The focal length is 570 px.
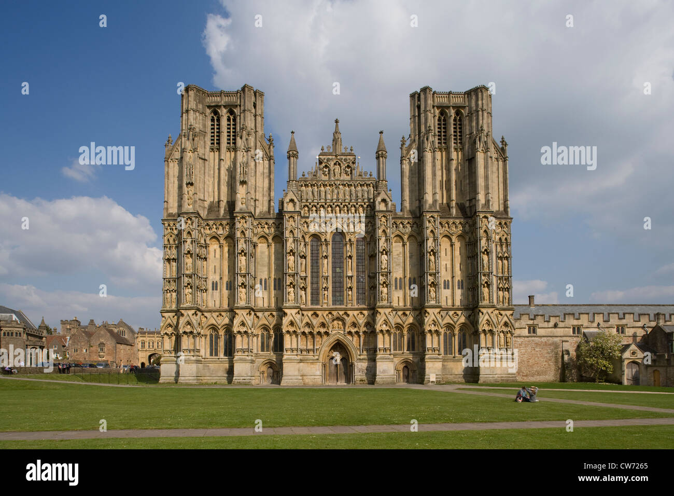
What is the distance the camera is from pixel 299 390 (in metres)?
49.5

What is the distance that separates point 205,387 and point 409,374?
74.7 ft

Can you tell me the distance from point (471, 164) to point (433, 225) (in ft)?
32.2

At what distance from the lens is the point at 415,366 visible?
63.8 metres

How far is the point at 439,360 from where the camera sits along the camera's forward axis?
6250 centimetres

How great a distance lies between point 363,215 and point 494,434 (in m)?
49.4

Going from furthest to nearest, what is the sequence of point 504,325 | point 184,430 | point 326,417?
point 504,325 > point 326,417 > point 184,430

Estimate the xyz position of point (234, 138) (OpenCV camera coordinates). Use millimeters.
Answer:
(-12640, -13472, 70188)

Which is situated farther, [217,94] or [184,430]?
[217,94]

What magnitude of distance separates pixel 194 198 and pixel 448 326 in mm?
32463

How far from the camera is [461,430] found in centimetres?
1950

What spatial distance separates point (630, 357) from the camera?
65.2 metres

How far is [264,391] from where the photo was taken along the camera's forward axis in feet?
153

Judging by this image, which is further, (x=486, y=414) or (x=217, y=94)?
(x=217, y=94)

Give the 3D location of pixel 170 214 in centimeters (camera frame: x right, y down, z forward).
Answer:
(-1934, -395, 6619)

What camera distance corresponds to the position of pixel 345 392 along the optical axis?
45.0 metres

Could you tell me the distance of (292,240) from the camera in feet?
211

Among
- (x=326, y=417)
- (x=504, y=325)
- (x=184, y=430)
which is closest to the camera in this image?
(x=184, y=430)

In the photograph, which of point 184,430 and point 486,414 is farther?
point 486,414

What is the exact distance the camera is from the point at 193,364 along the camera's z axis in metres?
62.4

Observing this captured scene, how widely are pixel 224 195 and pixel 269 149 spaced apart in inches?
309

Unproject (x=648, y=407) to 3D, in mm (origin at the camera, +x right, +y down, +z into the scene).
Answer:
(15675, 8013, 28578)

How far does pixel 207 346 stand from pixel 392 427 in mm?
46838
